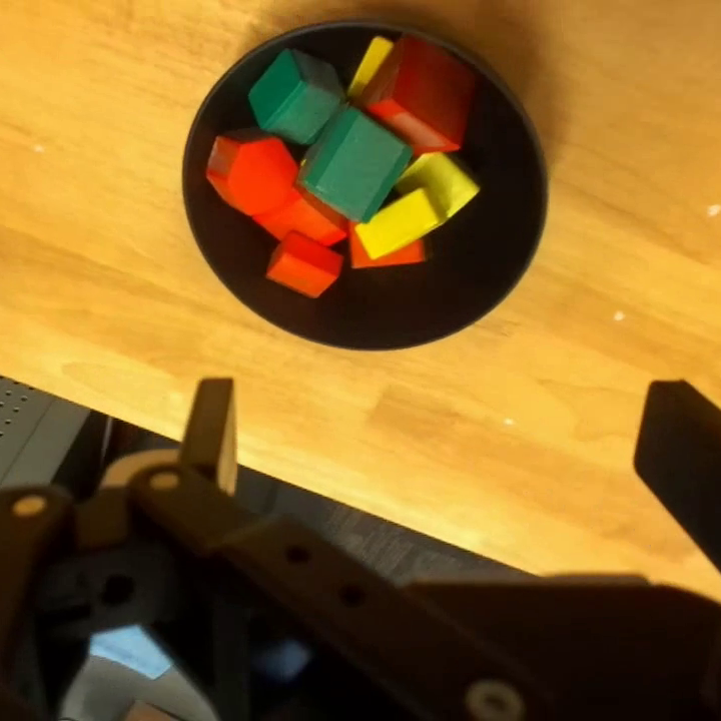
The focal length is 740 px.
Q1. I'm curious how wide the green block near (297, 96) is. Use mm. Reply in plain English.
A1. A grasp on the green block near (297, 96) requires a jaw opening of about 35 mm.

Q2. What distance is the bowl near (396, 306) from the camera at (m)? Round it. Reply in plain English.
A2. The distance from the camera to the bowl near (396, 306) is 0.41 m.

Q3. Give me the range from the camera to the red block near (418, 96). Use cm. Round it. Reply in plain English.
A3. Seen from the camera, the red block near (418, 96) lies at a depth of 32 cm.

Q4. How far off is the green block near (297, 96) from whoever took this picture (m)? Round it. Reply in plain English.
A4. Looking through the camera, the green block near (297, 96) is about 0.33 m away.

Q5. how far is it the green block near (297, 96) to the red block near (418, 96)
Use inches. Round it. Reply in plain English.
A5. distance from the green block near (297, 96) to the red block near (418, 96) is roughly 2 in

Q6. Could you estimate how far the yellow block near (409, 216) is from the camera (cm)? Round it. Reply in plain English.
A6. In this image, the depth of the yellow block near (409, 216) is roughly 37 cm.

